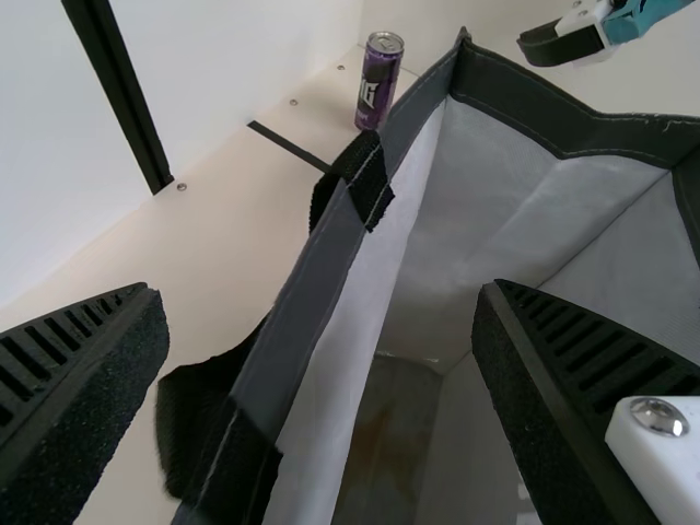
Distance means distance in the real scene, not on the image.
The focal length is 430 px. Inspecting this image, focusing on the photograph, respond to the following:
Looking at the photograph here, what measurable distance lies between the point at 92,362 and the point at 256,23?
63.6 cm

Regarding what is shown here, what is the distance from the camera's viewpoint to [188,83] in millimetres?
565

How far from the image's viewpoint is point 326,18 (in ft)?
2.416

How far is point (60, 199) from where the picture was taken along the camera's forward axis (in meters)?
0.502

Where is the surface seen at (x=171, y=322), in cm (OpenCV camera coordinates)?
(-22.6, 8.4, 53.7)

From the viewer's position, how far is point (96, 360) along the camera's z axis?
0.083 meters

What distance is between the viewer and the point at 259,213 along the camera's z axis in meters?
0.631

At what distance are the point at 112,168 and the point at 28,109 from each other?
0.417 feet

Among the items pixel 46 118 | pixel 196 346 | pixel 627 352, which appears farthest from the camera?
pixel 196 346

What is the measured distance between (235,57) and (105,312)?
23.65 inches

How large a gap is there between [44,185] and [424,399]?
50.6cm

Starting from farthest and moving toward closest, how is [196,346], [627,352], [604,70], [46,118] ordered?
[604,70] → [196,346] → [46,118] → [627,352]

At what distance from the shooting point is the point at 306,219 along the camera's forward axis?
633mm

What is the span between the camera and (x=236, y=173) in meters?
0.666

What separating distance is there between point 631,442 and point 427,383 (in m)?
0.487

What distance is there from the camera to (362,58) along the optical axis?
846 millimetres

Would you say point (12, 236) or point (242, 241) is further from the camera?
point (242, 241)

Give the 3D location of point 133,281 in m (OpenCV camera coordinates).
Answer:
(-0.284, 0.034, 0.558)

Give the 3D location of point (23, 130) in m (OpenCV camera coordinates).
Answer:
(-0.327, -0.125, 0.423)

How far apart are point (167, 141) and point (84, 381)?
1.910 feet

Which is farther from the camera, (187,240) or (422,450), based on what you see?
(187,240)

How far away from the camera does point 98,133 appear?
1.626 ft
